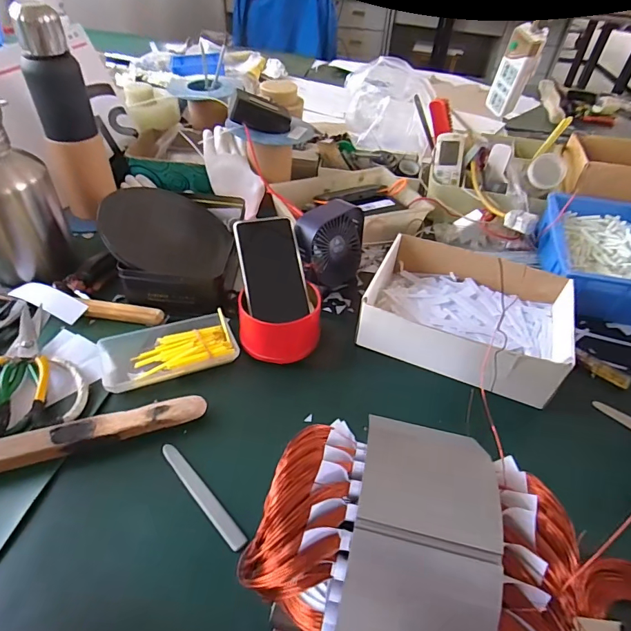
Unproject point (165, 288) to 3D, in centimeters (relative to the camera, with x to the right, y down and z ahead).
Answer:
(-19.6, -3.6, 55.4)

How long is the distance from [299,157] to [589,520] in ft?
2.436

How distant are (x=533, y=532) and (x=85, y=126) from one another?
770 mm

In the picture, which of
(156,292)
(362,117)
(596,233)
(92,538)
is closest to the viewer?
(92,538)

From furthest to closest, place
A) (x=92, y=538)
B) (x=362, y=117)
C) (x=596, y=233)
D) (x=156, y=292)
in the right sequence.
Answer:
(x=362, y=117) > (x=596, y=233) > (x=156, y=292) > (x=92, y=538)

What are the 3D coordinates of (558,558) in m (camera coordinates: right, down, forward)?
(0.122, 0.123, 0.214)

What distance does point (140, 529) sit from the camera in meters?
0.383

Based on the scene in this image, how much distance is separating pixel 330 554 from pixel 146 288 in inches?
17.23

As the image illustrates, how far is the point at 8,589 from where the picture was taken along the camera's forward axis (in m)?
0.342

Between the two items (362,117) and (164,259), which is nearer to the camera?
(164,259)

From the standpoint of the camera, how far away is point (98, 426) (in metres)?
0.423

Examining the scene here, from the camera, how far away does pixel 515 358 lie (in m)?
0.460

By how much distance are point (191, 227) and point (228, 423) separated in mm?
329

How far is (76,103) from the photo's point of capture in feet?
2.104

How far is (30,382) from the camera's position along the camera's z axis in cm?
47.9

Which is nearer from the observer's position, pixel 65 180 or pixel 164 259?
pixel 164 259

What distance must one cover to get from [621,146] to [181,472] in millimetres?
914

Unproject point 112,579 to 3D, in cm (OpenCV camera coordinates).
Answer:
(-17.1, 22.2, 35.7)

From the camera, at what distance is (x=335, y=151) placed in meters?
0.869

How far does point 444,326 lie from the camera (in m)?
0.536

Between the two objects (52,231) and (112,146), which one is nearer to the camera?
(52,231)

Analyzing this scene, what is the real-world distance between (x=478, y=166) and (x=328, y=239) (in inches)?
15.17

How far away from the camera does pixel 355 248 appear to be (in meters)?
0.644
